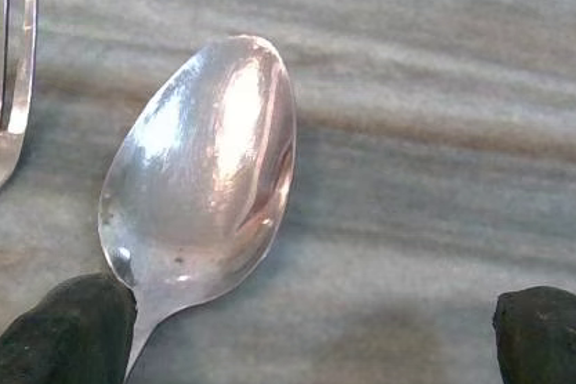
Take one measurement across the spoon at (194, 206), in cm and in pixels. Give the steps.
Real span ≈ 3.9 cm
Endpoints: (110, 164), (271, 245)
Span in the image = √((271 - 110)² + (245 - 164)²) = 180 px
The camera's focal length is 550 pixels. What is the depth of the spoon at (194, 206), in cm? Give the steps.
Distance = focal length · real span / span in the image = 550 · 3.9 / 180 = 11.9 cm
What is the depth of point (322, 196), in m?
0.132
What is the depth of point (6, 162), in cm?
12.4
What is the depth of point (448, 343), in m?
0.117
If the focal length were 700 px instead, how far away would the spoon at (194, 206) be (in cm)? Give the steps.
Distance = focal length · real span / span in the image = 700 · 3.9 / 180 = 15.2 cm
